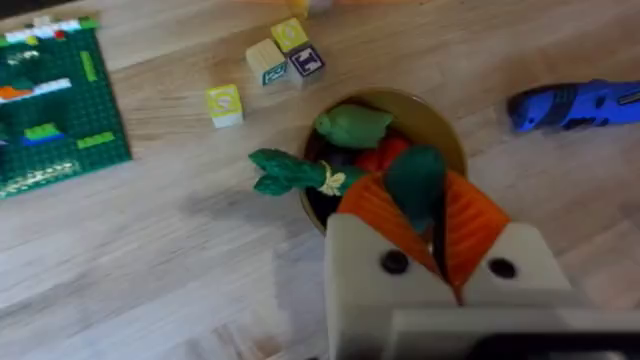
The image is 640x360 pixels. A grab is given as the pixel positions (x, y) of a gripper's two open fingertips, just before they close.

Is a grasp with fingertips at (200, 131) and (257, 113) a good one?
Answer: Yes

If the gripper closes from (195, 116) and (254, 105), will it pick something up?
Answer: Yes

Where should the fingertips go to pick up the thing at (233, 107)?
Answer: [[199, 115], [250, 106]]

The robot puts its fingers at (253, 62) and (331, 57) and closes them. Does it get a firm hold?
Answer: No

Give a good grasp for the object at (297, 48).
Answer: [[264, 33], [302, 93]]

